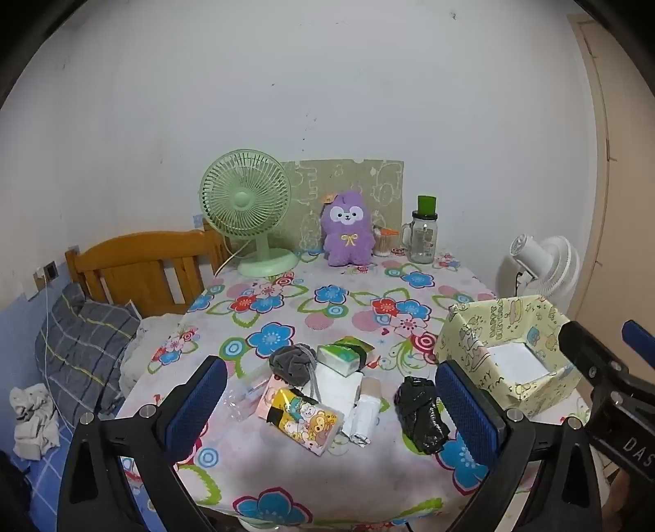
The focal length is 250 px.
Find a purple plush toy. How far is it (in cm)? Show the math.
Location: (346, 217)
Edge pixels: (324, 231), (371, 226)
Apparent size = √((371 − 324)² + (231 − 226)²) = 47 px
Physical size ≈ 12.9 cm
Depth = focal length × physical size ÷ apparent size = 250 × 12.9 ÷ 47 = 68.6 cm
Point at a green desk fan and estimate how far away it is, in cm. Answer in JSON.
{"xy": [244, 194], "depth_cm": 49.4}
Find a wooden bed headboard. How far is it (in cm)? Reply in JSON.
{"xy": [130, 261], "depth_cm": 74.9}
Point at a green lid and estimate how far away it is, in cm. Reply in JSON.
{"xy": [426, 202], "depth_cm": 60.5}
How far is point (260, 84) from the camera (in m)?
0.551
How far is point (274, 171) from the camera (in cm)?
49.7
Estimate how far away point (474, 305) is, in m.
0.300
